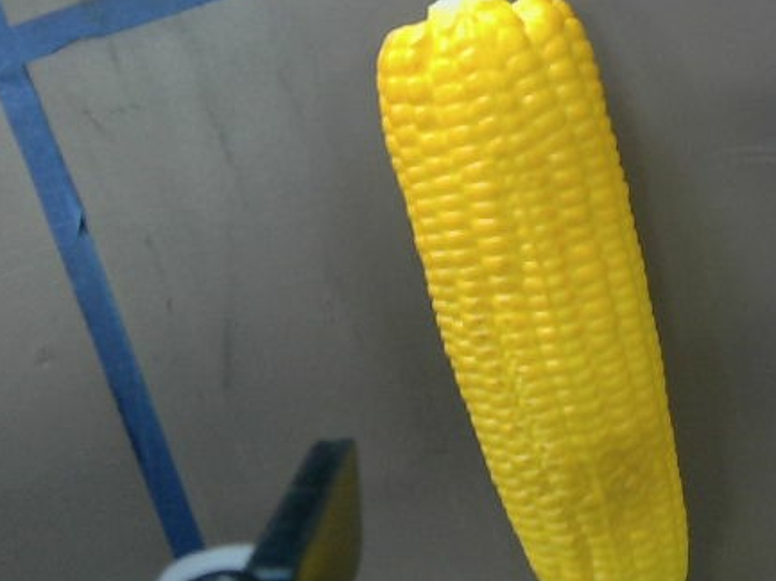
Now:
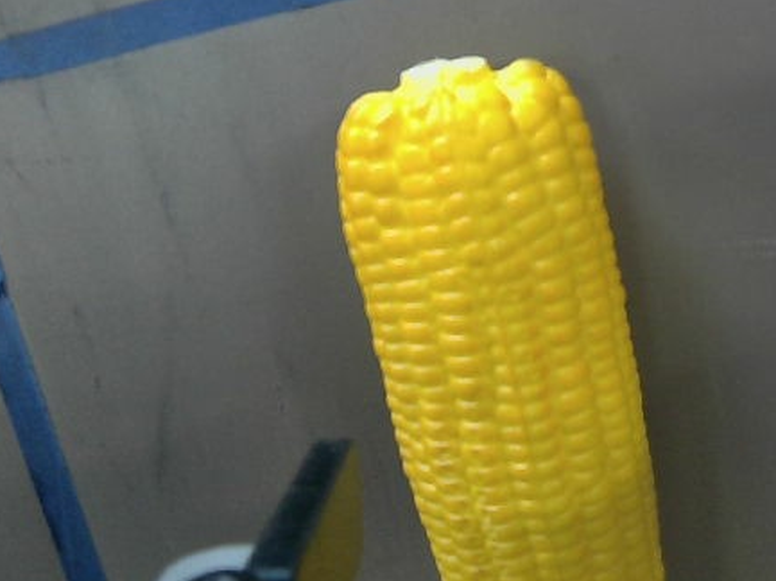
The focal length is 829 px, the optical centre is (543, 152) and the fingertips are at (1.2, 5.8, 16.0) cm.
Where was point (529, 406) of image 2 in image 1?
[551, 278]
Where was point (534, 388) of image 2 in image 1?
[555, 262]
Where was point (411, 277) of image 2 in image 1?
[446, 172]
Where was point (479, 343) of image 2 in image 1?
[506, 225]
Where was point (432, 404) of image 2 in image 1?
[469, 282]
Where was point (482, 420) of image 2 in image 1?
[512, 292]
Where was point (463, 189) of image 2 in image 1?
[487, 92]
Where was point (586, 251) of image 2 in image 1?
[593, 147]
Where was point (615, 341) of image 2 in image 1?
[622, 227]
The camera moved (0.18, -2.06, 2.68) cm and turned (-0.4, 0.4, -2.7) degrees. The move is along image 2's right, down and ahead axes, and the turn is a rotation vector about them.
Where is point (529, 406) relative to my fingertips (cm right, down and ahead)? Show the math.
Match in image 1: (551, 278)
Lens distortion: small
Without the rotation = (551, 278) rotated by (0.4, -0.4, 2.7) degrees = (539, 272)
Shift in y = 272 − 406 = -134 px
Pixels from centre = 272 − 152 = 120 px
Depth = (focal length × move down − pixels from centre × move ahead) / shift = (829 × (-2.06) − 120 × 2.68) / (-134) = (-1707.74 − 321.6) / (-134) = -2029.34 / (-134) = 15.1 cm
Right of the camera = (x − centre x) × depth / focal length = (529 − 543) × 15.1 / 829 = -0.3 cm
Down from the camera = (y − centre y) × depth / focal length = (406 − 152) × 15.1 / 829 = 4.6 cm
Offset = (right, down, depth) − fingertips = (-0.3, 4.6, 15.1) − (1.2, 5.8, 16.0) = (-1.5, -1.2, -0.9) cm
If I closed now, would that point be between the fingertips? maybe
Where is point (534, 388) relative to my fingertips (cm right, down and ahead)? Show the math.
Match in image 1: (555, 262)
Lens distortion: small
Without the rotation = (555, 262) rotated by (0.4, -0.4, 2.7) degrees = (544, 256)
Shift in y = 256 − 388 = -132 px
Pixels from centre = 256 − 152 = 104 px
Depth = (focal length × move down − pixels from centre × move ahead) / shift = (829 × (-2.06) − 104 × 2.68) / (-132) = (-1707.74 − 278.72) / (-132) = -1986.46 / (-132) = 15.0 cm
Right of the camera = (x − centre x) × depth / focal length = (534 − 543) × 15.0 / 829 = -0.2 cm
Down from the camera = (y − centre y) × depth / focal length = (388 − 152) × 15.0 / 829 = 4.3 cm
Offset = (right, down, depth) − fingertips = (-0.2, 4.3, 15.0) − (1.2, 5.8, 16.0) = (-1.4, -1.5, -1.0) cm
If I closed now, would that point be between the fingertips? maybe
